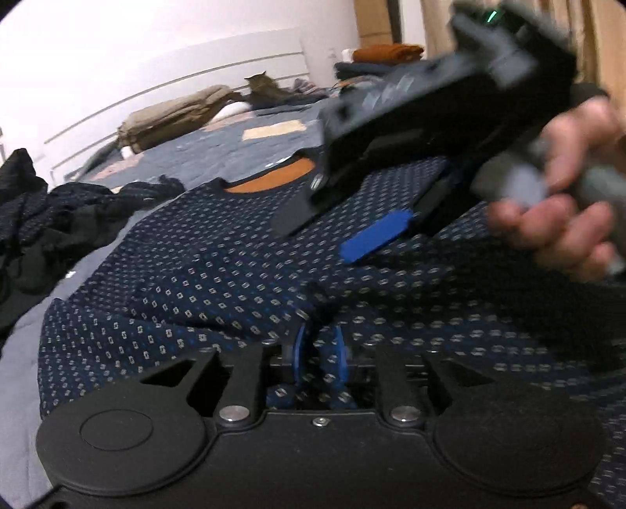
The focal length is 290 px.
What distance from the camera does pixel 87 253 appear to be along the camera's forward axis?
34.9cm

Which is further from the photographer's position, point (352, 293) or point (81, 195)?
point (81, 195)

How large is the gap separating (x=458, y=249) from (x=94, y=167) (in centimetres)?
160.1

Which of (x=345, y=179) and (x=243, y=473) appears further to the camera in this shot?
(x=345, y=179)

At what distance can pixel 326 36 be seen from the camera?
1.684 metres

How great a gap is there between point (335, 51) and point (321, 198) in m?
2.224

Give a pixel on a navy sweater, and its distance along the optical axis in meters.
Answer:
(195, 274), 0.238 meters

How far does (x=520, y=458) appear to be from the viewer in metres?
0.037

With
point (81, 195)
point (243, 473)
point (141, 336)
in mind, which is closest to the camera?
point (243, 473)

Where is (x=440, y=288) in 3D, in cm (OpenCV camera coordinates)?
(8.2, 2.1, 19.0)

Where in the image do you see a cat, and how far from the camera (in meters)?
[266, 88], 1.426 meters

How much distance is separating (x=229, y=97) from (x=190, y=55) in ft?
1.373

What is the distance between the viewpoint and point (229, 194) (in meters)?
0.399

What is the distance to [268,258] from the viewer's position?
0.250 m

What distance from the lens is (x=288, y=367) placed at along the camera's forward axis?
99 millimetres

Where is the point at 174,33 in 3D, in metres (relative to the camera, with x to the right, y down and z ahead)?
(-0.854, -1.302, 1.160)

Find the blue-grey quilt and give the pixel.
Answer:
(219, 145)

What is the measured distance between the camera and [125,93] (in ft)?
3.771

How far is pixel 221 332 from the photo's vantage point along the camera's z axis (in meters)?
0.187

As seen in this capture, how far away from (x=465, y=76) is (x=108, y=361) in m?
0.277
